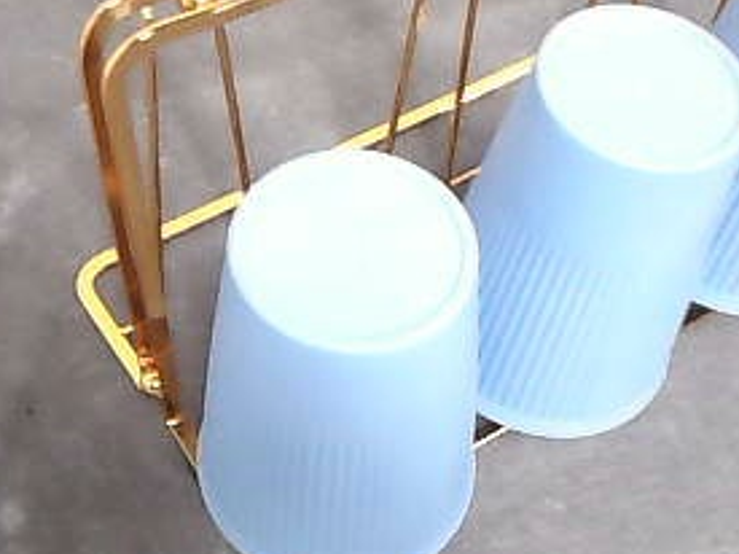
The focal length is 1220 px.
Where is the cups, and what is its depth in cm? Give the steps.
Position in the image: (337, 399)
Edge pixels: (210, 353), (477, 385)
Size in pixels = √((477 - 210)² + (385 - 353)²) = 269 px
Real size ≈ 6.0 cm
Distance = focal length × real size / size in pixels = 1220 × 6.0 / 269 = 27.2 cm
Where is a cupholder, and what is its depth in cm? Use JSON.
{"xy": [138, 184], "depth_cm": 30.5}
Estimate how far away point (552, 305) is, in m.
0.306
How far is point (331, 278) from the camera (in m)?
0.250
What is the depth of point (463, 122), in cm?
48.5
